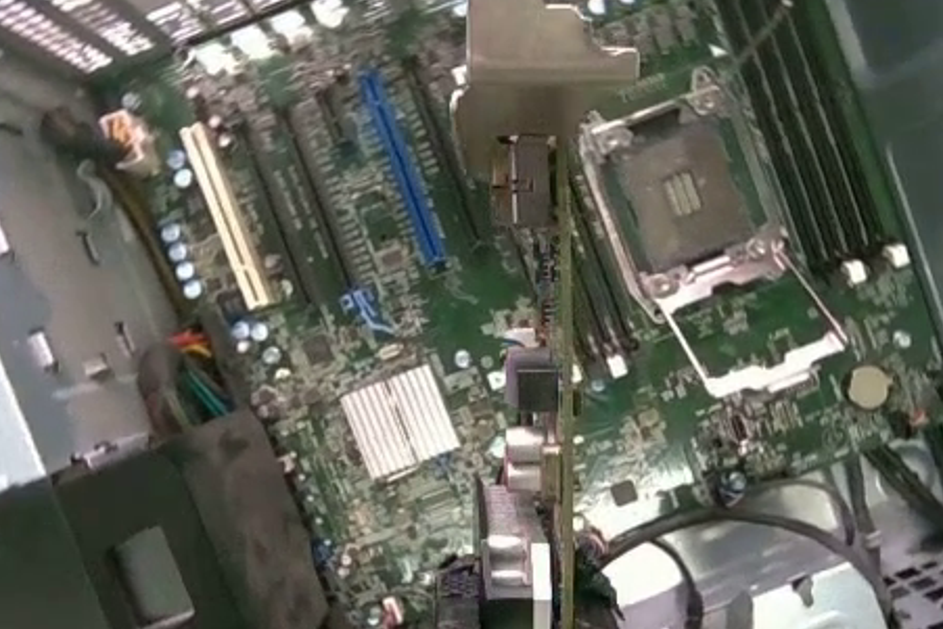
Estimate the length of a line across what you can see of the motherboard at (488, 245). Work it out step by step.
True size ≈ 31.3 cm
Edges: (213, 349), (859, 105)
Size in pixels = √((859 − 213)² + (349 − 105)²) = 691 px
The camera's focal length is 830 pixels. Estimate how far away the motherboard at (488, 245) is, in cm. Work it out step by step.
Depth = focal length × true size ÷ size in pixels = 830 × 31.3 ÷ 691 = 37.6 cm
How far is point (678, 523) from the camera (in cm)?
38.0
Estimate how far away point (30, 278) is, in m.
0.27
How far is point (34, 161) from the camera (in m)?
0.30
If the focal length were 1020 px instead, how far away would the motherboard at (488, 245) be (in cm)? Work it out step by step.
Depth = focal length × true size ÷ size in pixels = 1020 × 31.3 ÷ 691 = 46.2 cm
